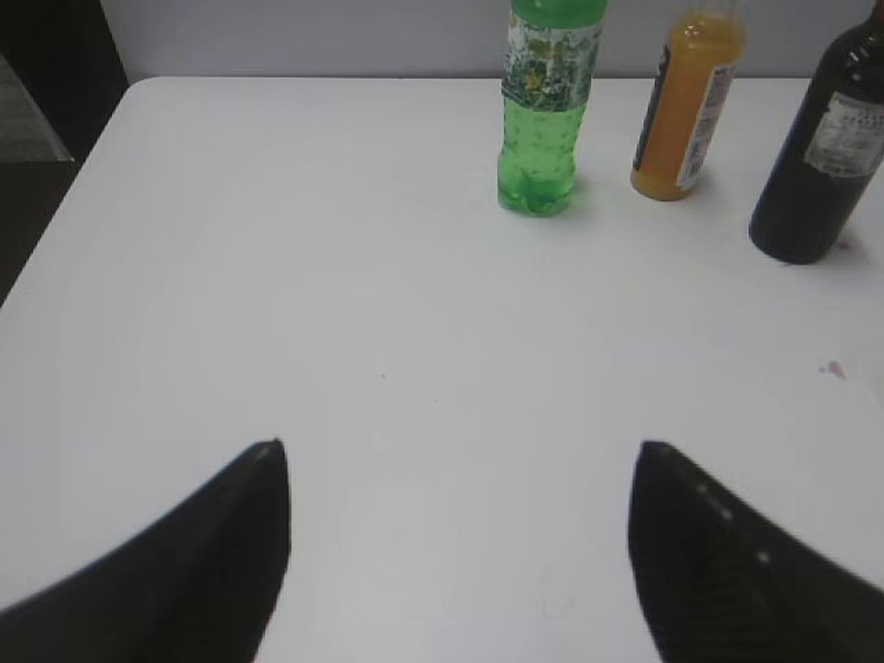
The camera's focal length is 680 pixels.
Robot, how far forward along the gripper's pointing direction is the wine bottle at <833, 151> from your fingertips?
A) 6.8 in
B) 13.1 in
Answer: B) 13.1 in
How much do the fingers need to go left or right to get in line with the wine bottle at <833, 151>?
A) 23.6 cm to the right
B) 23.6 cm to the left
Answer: A) 23.6 cm to the right
